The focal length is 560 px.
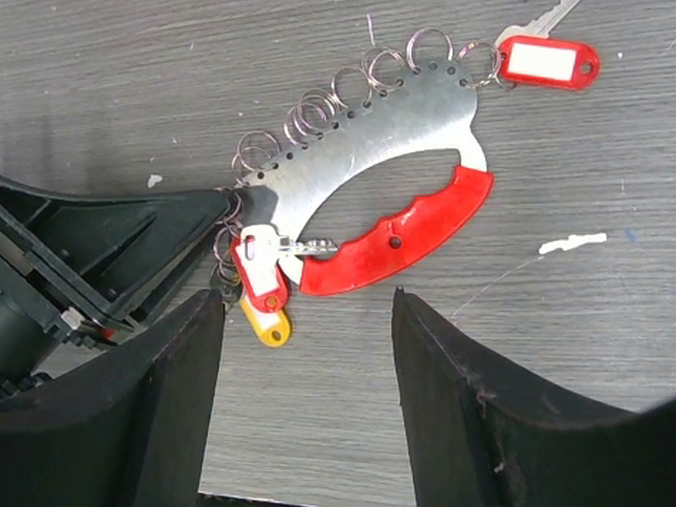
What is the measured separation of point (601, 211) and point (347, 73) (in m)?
0.15

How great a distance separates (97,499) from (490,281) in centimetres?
24.8

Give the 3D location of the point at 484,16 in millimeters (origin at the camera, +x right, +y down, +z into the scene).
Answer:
(74, -119, 280)

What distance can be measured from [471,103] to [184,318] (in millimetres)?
213

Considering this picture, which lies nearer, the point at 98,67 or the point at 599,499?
the point at 599,499

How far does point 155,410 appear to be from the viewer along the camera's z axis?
8.8cm

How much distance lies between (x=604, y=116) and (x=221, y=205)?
0.635 ft

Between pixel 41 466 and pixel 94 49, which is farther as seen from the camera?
pixel 94 49

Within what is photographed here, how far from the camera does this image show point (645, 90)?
265mm

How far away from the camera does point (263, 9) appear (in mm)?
307

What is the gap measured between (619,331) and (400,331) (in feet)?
0.61

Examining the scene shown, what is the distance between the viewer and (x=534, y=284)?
0.28 m

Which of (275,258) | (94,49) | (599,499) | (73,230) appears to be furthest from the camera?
(94,49)

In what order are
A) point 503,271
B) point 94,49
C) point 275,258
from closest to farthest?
point 503,271 → point 275,258 → point 94,49

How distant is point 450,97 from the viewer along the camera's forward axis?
0.29 m

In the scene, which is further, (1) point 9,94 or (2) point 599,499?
(1) point 9,94

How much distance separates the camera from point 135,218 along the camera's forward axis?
274 millimetres

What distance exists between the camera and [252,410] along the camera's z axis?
32.6cm

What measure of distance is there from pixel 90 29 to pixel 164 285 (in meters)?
0.17

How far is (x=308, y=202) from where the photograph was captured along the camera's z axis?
307 mm

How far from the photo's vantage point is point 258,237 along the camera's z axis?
0.31 metres

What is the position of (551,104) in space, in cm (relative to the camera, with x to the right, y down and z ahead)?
(10.5, -7.3, 27.6)

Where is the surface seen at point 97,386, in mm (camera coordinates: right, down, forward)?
(-36, 20, 82)
